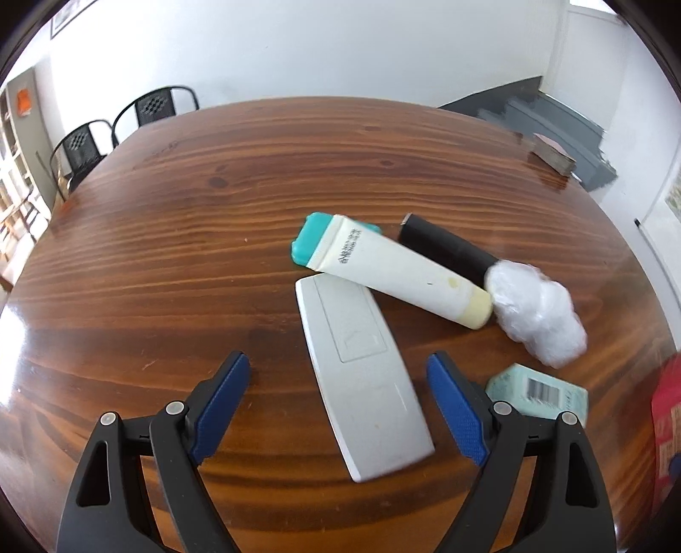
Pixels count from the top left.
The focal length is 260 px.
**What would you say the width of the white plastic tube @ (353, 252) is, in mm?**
approx. 26 millimeters

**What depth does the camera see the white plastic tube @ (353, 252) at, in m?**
approx. 0.128 meters

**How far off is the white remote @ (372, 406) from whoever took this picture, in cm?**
approx. 10.3 centimeters

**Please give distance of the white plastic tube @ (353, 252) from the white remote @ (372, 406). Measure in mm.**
approx. 73 millimeters

